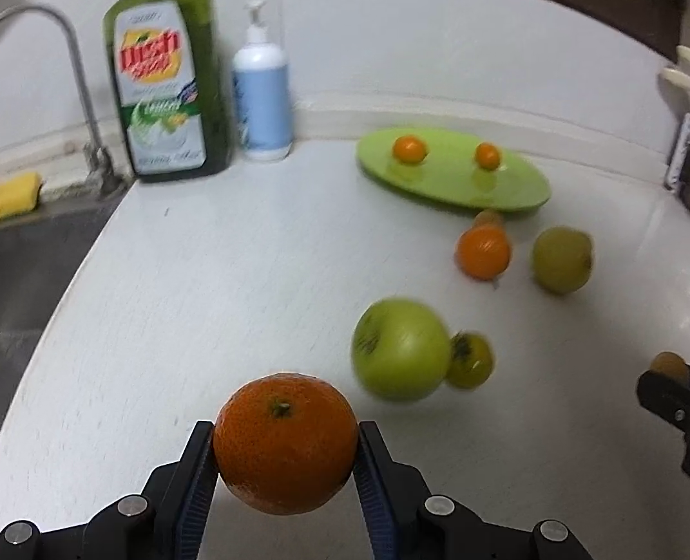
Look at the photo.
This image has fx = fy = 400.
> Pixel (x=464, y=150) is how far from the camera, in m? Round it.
0.48m.
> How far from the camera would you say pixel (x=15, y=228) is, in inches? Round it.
15in.
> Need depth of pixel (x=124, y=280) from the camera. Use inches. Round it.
10in.
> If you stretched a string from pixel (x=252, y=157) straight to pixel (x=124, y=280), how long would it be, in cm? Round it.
22cm.
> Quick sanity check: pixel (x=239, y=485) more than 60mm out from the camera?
Yep.
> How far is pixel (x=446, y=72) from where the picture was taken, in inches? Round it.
19in.
